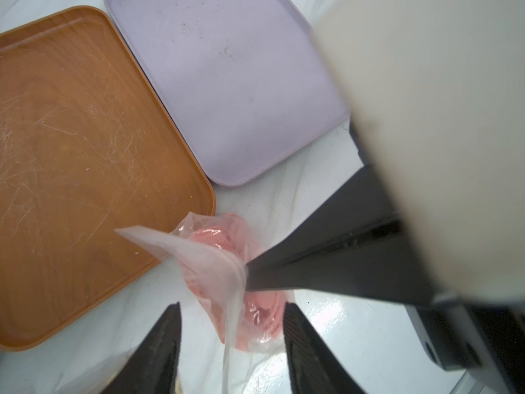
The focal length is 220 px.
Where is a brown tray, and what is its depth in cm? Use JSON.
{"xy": [58, 153], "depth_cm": 23.4}
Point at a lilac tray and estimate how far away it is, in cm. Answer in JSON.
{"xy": [229, 85], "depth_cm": 27.0}
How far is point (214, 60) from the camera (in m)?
0.28
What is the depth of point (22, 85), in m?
0.25
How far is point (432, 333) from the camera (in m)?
0.09
